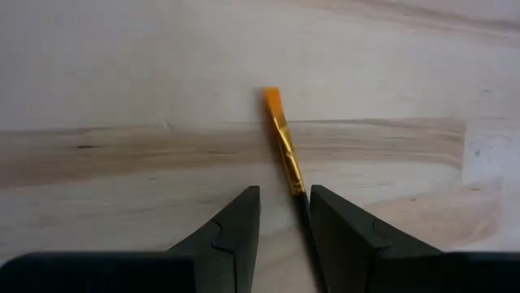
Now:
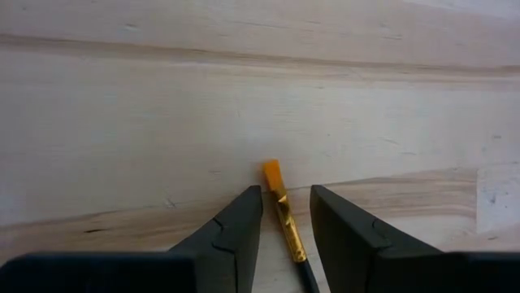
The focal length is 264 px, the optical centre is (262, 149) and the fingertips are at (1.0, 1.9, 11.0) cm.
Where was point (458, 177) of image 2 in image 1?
[448, 127]
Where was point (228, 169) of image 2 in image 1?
[228, 93]
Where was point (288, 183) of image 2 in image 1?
[288, 114]
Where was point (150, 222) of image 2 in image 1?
[147, 143]
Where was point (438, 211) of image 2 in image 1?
[428, 158]
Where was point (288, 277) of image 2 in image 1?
[286, 210]
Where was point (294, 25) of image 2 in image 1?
out of view
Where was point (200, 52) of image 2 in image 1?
out of view
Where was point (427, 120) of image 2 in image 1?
[423, 66]
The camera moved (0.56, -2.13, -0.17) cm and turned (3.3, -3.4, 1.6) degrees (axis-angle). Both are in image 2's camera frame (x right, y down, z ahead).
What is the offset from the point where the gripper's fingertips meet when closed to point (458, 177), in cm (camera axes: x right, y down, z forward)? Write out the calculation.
In image 1: (448, 127)
Lens distortion: small
With the camera's turn undone = (448, 127) rotated by (-3.3, 3.4, -1.6) degrees = (471, 136)
Parallax in y = 136 - 177 = -41 px
Pixels from centre = 136 - 149 = -13 px
Depth = (focal length * move down - pixels from centre * move ahead) / parallax = (264 * (-2.13) - (-13) * (-0.17)) / (-41) = (-562.32 - 2.21) / (-41) = -564.53 / (-41) = 13.8 cm
Right of the camera: about 10.4 cm
Down from the camera: about 1.5 cm
From the fingertips = (right, down, depth) - fingertips = (10.4, 1.5, 13.8) - (1.0, 1.9, 11.0) = (9.4, -0.4, 2.8) cm
If I closed now, would that point be between the fingertips? no
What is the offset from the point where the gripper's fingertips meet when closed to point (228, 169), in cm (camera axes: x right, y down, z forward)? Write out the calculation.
In image 1: (228, 93)
Lens distortion: small
With the camera's turn undone = (228, 93) rotated by (-3.3, 3.4, -1.6) degrees = (243, 110)
Parallax in y = 110 - 169 = -59 px
Pixels from centre = 110 - 149 = -39 px
Depth = (focal length * move down - pixels from centre * move ahead) / parallax = (264 * (-2.13) - (-39) * (-0.17)) / (-59) = (-562.32 - 6.63) / (-59) = -568.95 / (-59) = 9.6 cm
Right of the camera = (x - centre x) * depth / focal length = (228 - 262) * 9.6 / 264 = -1.2 cm
Down from the camera = (y - centre y) * depth / focal length = (169 - 149) * 9.6 / 264 = 0.7 cm
From the fingertips = (right, down, depth) - fingertips = (-1.2, 0.7, 9.6) - (1.0, 1.9, 11.0) = (-2.2, -1.2, -1.4) cm
If I closed now, would that point be between the fingertips? maybe
